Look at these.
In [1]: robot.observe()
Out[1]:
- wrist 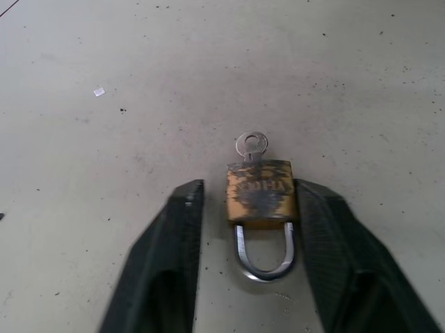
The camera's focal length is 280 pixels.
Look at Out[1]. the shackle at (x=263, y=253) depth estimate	91 millimetres
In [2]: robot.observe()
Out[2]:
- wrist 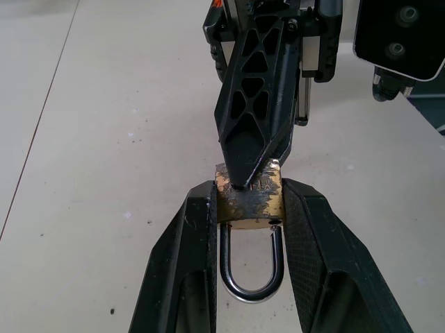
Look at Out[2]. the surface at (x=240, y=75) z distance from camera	106 millimetres
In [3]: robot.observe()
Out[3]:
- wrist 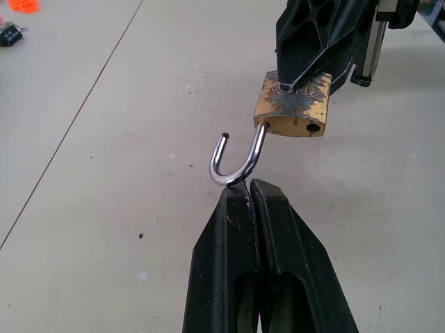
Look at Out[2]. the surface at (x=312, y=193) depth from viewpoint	81 millimetres
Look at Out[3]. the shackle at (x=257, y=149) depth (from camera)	96 millimetres
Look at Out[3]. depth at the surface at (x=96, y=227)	184 millimetres
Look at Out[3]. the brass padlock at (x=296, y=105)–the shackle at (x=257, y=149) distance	20 millimetres
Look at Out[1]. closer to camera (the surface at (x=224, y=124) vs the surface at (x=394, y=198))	the surface at (x=394, y=198)
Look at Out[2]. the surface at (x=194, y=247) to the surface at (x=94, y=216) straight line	180 millimetres
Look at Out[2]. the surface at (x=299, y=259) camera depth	75 millimetres
